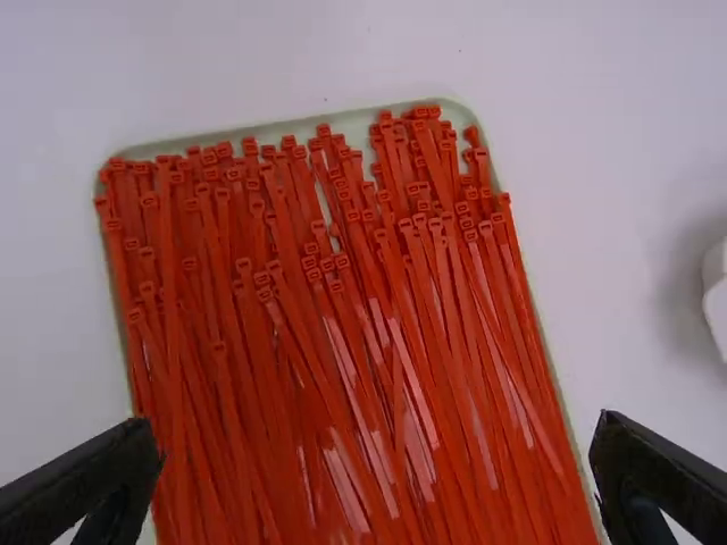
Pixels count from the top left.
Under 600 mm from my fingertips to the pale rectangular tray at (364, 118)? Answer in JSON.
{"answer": true}
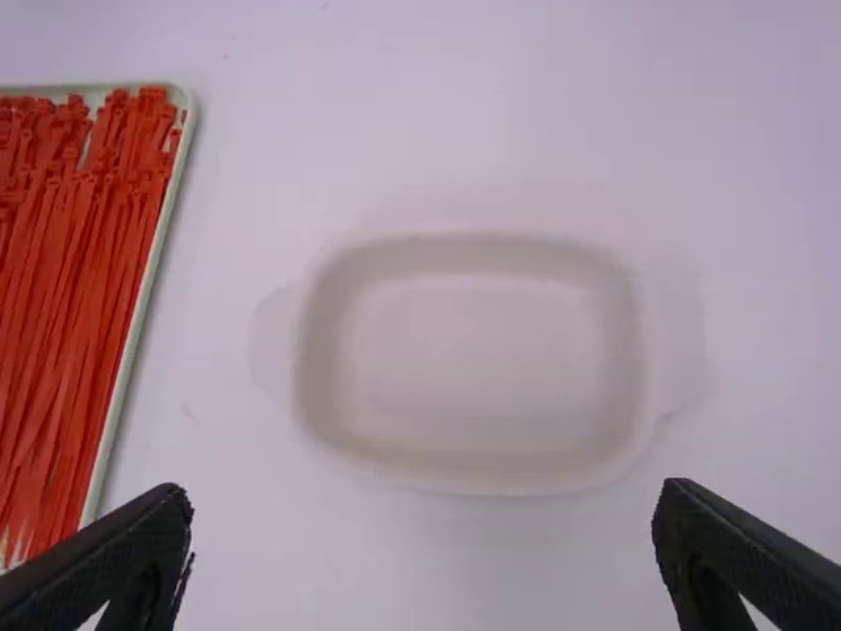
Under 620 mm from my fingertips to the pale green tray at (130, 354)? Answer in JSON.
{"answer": true}
